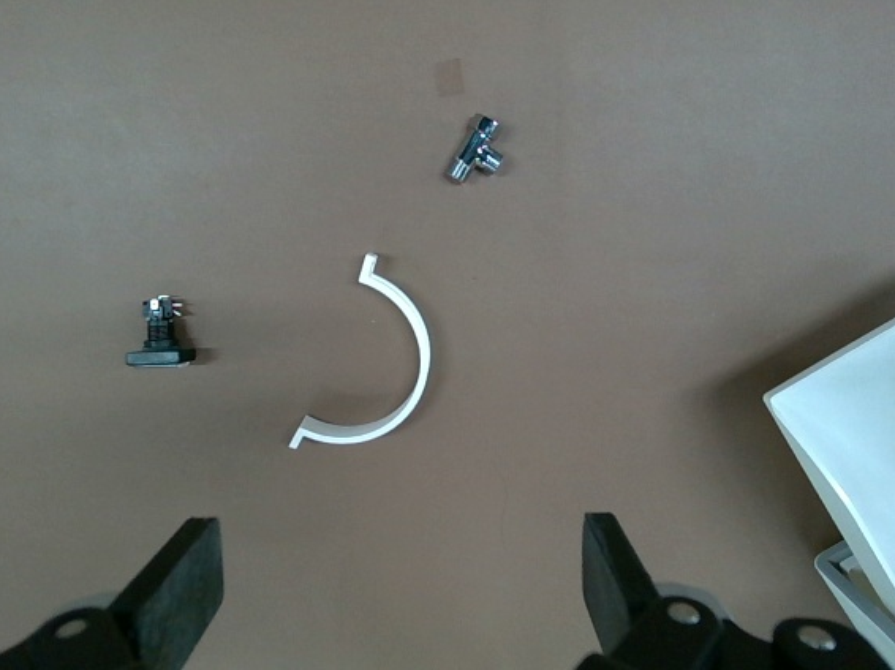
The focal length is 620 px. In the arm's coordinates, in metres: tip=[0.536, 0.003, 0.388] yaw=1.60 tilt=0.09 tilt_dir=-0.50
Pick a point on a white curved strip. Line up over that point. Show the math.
White curved strip: pixel (321, 432)
Spot straight below the gripper: (453, 292)
Gap right in the image ~ -0.123 m
Gap up in the image ~ -0.125 m
Image right, in the arm's axes = (cos(yaw), sin(yaw)) = (cos(1.60), sin(1.60)) = (-0.029, 1.000)
Image up, in the arm's axes = (-sin(yaw), cos(yaw)) = (-1.000, -0.029)
Move = gap right * image right + gap up * image up = -0.123 * (-0.029, 1.000) + (-0.125) * (-1.000, -0.029) = (0.129, -0.119) m
New position = tip + move = (0.536, 0.003) + (0.129, -0.119) = (0.665, -0.116) m
Length of the move = sqrt(0.129**2 + (-0.119)**2) = 0.176 m
Lined up before moving (within 0.02 m)? 0.176 >= 0.02, so no
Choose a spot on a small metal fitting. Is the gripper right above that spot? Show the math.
Small metal fitting: pixel (476, 155)
Spot straight below the gripper: (453, 292)
Gap right in the image ~ 0.023 m
Gap up in the image ~ 0.120 m
Image right, in the arm's axes = (cos(yaw), sin(yaw)) = (cos(1.60), sin(1.60)) = (-0.029, 1.000)
Image up, in the arm's axes = (-sin(yaw), cos(yaw)) = (-1.000, -0.029)
Move = gap right * image right + gap up * image up = 0.023 * (-0.029, 1.000) + 0.120 * (-1.000, -0.029) = (-0.121, 0.020) m
New position = tip + move = (0.536, 0.003) + (-0.121, 0.020) = (0.415, 0.023) m
Length of the move = sqrt((-0.121)**2 + 0.020**2) = 0.123 m
Lined up (within 0.02 m)? 0.123 >= 0.02, so no
